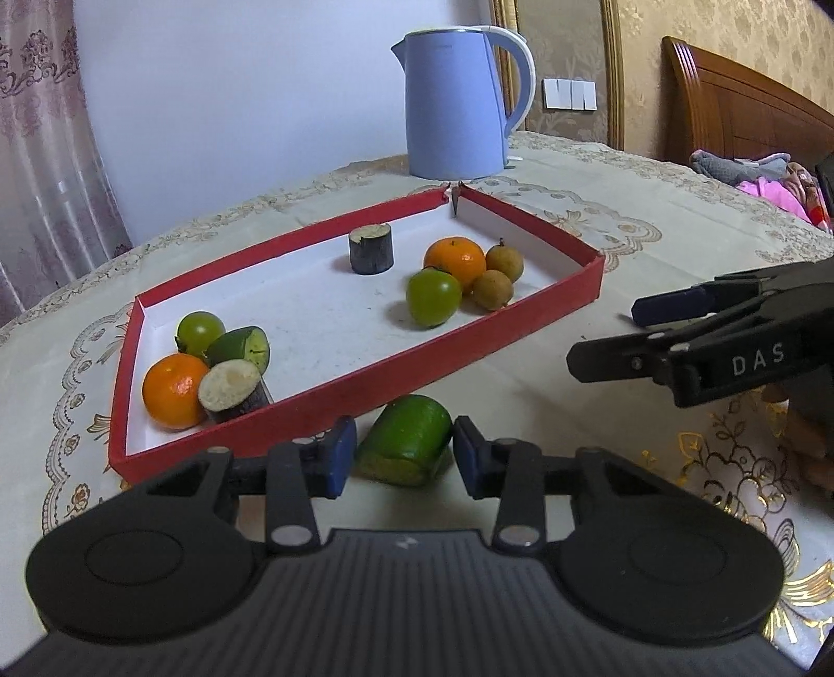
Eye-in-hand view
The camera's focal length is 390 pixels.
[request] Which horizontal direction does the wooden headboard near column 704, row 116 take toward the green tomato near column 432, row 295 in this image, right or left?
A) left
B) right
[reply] A) left
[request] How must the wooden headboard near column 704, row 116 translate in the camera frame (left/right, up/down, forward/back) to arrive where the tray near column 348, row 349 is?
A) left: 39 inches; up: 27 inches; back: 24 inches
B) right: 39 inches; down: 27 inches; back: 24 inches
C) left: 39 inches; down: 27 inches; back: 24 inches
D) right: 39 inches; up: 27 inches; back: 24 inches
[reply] C) left: 39 inches; down: 27 inches; back: 24 inches
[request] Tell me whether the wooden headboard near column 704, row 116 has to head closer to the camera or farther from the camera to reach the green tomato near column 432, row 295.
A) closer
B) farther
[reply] A) closer
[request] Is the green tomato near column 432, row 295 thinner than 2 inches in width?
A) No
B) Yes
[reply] B) Yes
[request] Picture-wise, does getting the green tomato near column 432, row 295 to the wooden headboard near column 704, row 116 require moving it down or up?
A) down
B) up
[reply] B) up
